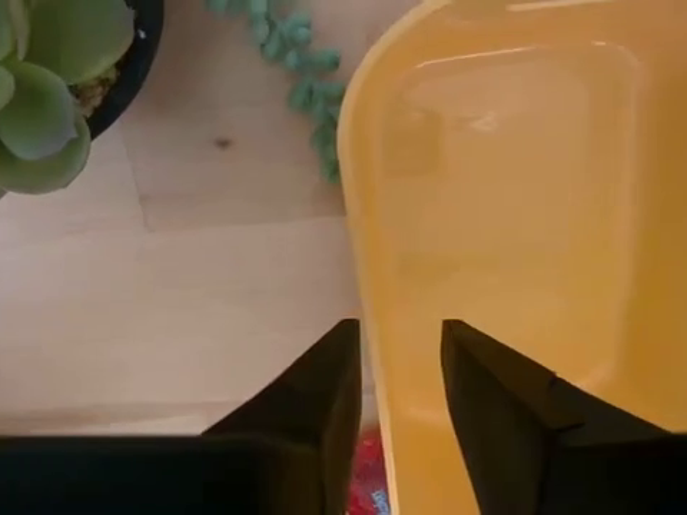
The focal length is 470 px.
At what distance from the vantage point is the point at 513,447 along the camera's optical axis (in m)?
0.07

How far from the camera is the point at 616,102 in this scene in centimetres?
17.9

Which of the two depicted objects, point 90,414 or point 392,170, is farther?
point 90,414

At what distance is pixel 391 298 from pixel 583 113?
0.358 feet

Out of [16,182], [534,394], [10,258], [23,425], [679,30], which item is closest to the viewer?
[534,394]

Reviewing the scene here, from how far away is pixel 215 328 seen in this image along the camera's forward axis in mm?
213

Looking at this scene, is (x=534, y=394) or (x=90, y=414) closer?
(x=534, y=394)

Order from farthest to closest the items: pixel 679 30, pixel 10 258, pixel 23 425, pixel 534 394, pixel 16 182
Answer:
pixel 23 425
pixel 10 258
pixel 679 30
pixel 16 182
pixel 534 394

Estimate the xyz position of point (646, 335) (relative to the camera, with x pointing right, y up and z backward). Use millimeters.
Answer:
(137, -35, -201)

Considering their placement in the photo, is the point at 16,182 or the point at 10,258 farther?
the point at 10,258

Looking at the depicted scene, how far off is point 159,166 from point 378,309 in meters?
0.11

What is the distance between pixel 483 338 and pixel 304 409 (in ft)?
0.15

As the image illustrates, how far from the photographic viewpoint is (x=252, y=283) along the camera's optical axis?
8.10 inches

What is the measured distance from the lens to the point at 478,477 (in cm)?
8.2

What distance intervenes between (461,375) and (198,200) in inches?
5.44

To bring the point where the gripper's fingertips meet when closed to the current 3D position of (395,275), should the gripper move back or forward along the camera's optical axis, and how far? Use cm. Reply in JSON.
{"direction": "forward", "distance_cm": 9.4}

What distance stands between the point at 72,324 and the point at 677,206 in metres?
0.26

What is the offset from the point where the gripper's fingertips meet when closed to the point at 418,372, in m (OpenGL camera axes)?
(0.021, -0.035, -0.113)

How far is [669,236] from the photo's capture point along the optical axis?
18.2 cm

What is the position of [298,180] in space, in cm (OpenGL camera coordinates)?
(-1.8, 3.1, -18.9)

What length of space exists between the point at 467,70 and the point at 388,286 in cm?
9.3

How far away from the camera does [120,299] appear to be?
0.20 meters

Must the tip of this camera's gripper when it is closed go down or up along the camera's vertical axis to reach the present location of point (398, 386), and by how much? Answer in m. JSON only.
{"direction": "down", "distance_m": 0.043}

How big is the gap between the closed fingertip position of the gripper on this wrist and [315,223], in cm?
9.8

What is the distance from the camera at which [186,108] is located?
17.6 cm

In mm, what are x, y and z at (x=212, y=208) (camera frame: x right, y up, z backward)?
(-53, 20, -192)

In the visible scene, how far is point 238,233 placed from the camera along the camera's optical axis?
0.646ft
